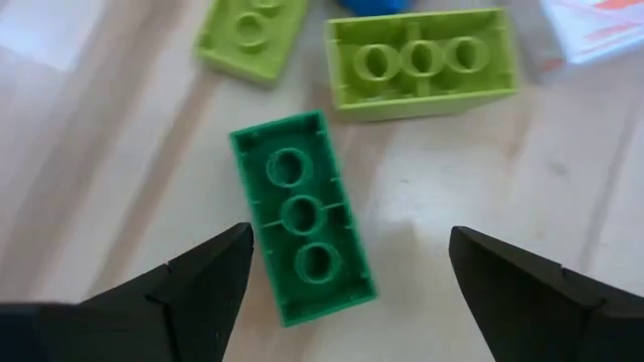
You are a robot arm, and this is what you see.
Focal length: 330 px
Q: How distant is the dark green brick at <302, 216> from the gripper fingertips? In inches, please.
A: I estimate 0.8 in.
